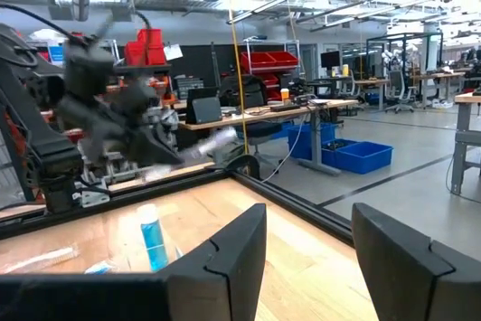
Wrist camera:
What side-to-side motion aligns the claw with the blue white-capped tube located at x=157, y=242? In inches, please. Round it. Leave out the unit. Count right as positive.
-7

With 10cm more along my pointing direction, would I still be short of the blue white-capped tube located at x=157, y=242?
yep

